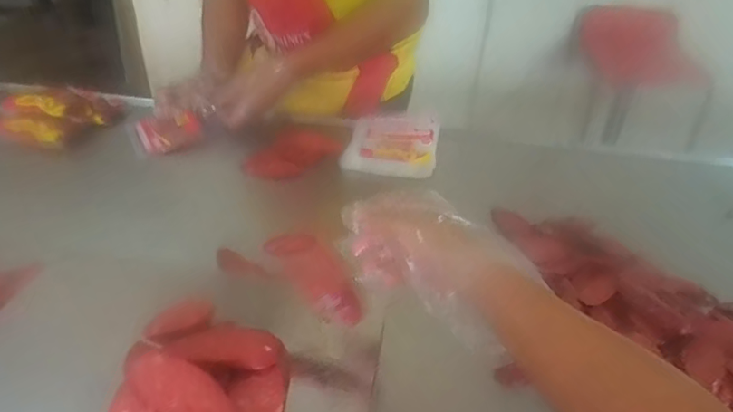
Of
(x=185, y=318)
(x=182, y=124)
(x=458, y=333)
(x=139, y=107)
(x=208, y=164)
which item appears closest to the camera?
(x=458, y=333)

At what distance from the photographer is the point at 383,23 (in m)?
1.01

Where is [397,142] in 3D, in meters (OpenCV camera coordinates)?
(0.061, -0.125, 1.027)

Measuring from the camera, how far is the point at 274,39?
3.579 ft

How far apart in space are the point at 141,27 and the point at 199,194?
6.092ft

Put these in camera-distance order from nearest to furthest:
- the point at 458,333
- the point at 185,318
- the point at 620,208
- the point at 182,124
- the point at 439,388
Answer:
the point at 458,333
the point at 185,318
the point at 439,388
the point at 182,124
the point at 620,208

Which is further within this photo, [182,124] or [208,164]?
[182,124]

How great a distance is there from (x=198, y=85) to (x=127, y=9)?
5.144ft

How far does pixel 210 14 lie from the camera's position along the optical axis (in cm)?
116.9

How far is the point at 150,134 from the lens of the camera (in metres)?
1.00

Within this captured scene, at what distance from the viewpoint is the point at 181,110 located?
1.03 metres

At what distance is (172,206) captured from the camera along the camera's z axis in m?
0.82

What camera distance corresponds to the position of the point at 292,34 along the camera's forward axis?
1055 millimetres

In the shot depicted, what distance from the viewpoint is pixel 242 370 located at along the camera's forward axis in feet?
1.37

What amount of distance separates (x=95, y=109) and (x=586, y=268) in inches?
38.25

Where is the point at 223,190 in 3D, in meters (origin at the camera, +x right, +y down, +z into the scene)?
(-0.236, -0.025, 0.855)

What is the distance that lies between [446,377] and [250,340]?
0.20 m

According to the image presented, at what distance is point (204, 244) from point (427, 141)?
0.48 metres

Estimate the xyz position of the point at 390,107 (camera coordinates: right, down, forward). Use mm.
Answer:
(57, -230, 1210)

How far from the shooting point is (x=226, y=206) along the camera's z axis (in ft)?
2.70

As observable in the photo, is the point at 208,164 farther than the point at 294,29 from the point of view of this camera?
No

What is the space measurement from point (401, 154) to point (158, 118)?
19.26 inches

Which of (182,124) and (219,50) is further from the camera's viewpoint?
(219,50)
